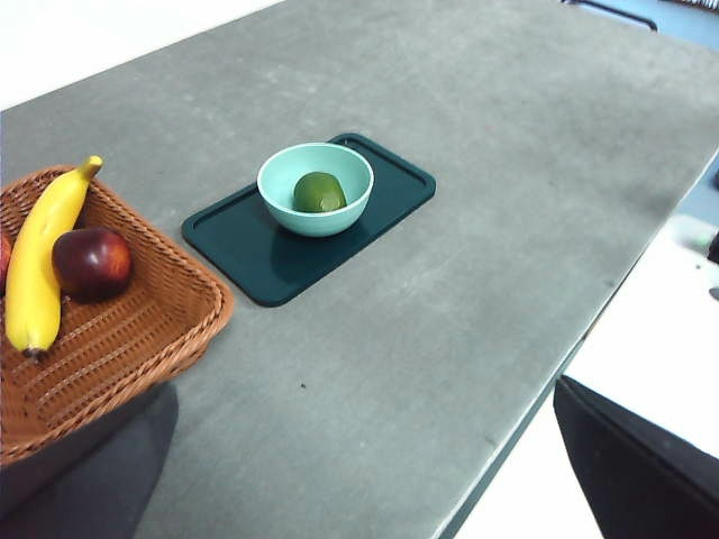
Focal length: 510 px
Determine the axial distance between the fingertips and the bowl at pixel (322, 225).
395 millimeters.
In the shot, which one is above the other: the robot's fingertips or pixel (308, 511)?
The robot's fingertips.
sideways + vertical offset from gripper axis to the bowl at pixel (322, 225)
Left 47 millimeters, down 67 millimeters.
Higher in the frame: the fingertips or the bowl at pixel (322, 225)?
The bowl at pixel (322, 225).
